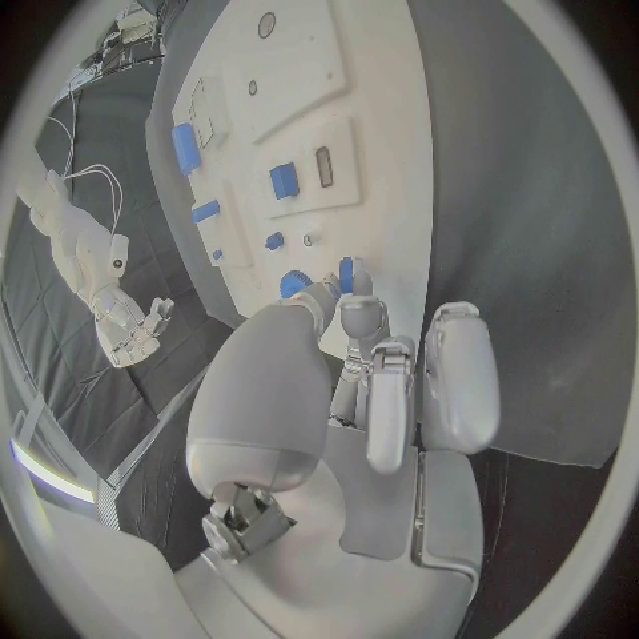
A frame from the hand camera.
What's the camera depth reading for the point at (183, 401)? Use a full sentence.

The point at (183, 401) is at a depth of 906 millimetres.

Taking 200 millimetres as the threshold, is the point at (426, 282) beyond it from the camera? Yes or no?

no

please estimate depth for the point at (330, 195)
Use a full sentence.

As far as I can tell, the point at (330, 195) is 129 millimetres from the camera.

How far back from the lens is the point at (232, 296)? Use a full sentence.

The point at (232, 296) lies at roughly 375 millimetres from the camera.

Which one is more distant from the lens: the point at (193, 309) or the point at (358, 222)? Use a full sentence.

Of the point at (193, 309) and the point at (358, 222), the one with the larger depth is the point at (193, 309).

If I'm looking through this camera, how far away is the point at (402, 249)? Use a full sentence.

The distance from the camera to the point at (402, 249) is 125 millimetres.

